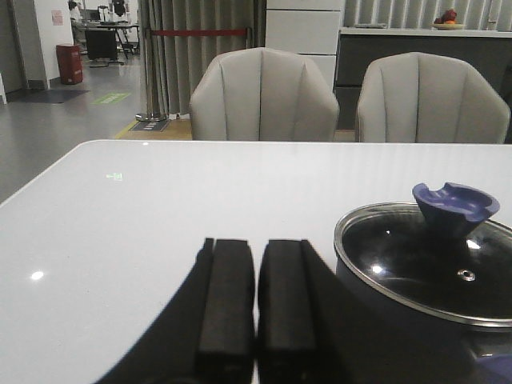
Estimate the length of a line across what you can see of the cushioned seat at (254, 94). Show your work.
True size ~ 44.3 cm
Edges: (193, 94), (333, 94)
Size in the image = 333 - 193 = 140 px
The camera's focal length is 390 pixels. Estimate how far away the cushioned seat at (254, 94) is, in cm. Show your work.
Distance = focal length * true size / size in the image = 390 * 44.3 / 140 = 123.4 cm
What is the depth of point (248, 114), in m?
1.325
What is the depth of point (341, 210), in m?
0.587
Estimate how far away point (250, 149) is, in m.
0.859
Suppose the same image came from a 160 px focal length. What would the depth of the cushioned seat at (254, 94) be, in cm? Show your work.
Distance = focal length * true size / size in the image = 160 * 44.3 / 140 = 50.6 cm
